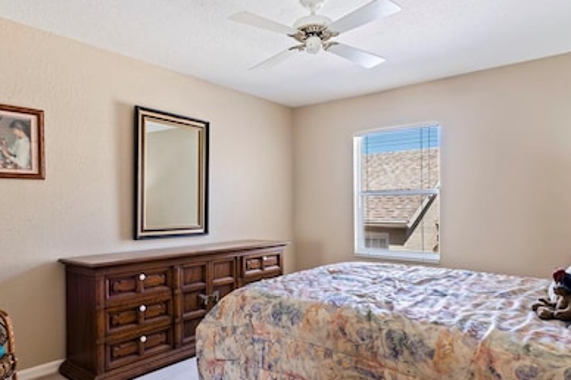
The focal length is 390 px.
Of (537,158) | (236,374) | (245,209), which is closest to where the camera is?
(236,374)

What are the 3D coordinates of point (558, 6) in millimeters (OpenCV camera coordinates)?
(1790, -1200, 2770)

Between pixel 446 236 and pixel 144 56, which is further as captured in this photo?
pixel 446 236

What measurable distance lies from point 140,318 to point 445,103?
358cm

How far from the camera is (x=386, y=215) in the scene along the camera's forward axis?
4.72 m

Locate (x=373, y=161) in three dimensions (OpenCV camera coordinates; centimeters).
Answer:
(105, -33, 486)

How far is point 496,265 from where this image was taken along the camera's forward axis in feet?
12.6

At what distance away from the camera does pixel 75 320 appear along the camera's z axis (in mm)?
2843

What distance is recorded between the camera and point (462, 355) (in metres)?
1.58

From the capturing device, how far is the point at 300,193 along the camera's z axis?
5316 mm

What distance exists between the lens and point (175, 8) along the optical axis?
8.66 feet

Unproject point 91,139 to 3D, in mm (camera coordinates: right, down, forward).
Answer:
(-1631, -419, 3208)

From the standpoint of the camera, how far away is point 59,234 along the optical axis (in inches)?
117

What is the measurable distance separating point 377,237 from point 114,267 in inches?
122

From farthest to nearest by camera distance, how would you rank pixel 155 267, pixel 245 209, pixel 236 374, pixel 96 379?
pixel 245 209 → pixel 155 267 → pixel 96 379 → pixel 236 374

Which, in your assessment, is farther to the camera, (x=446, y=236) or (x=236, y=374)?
(x=446, y=236)

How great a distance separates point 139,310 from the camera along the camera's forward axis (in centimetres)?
291

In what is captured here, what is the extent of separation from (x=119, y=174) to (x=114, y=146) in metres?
0.25

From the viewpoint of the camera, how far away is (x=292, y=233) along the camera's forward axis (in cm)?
533

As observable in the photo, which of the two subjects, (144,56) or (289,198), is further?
(289,198)

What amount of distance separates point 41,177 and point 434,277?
3.00 m

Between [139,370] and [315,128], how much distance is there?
3542 millimetres

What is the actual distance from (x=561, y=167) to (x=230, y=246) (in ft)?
9.97
